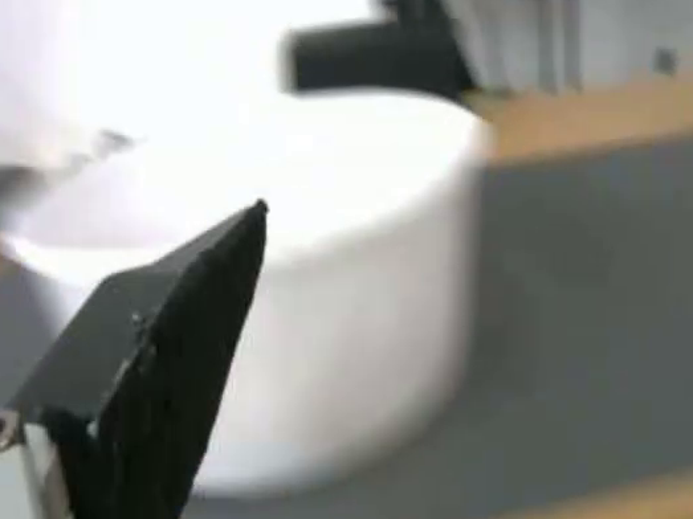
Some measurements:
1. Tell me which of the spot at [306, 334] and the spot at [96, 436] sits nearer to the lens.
the spot at [96, 436]
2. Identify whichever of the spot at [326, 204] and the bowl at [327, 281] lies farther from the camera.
the spot at [326, 204]
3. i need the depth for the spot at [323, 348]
about 26 centimeters
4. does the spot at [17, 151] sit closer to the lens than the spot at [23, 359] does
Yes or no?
no
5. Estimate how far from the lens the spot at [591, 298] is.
about 39 centimeters
